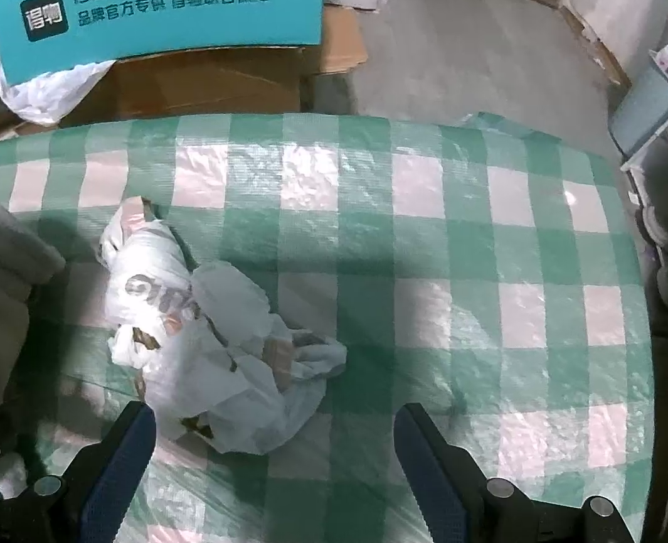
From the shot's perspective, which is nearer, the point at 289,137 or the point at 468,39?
the point at 289,137

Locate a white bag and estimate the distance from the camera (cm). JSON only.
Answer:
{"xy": [53, 91], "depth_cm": 29.1}

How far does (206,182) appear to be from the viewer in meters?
0.20

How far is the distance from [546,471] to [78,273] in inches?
11.07

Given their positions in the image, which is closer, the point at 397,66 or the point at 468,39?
the point at 397,66

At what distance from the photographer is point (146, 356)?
146 mm

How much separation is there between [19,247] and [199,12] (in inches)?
10.99

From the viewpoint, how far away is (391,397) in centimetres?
18.1

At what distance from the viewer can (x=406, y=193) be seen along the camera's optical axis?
20.7 cm

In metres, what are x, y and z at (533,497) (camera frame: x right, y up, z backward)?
(0.113, -0.115, -0.162)

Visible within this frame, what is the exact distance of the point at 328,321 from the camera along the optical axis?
18.9cm

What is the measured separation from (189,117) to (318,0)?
0.668 feet

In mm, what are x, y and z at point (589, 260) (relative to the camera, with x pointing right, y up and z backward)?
(160, 11, -203)

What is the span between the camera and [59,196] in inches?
7.36

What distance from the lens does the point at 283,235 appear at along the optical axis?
19.7 cm

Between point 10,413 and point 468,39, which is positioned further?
point 468,39

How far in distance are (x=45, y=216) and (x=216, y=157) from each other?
112 millimetres

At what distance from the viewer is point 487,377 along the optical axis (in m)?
0.18
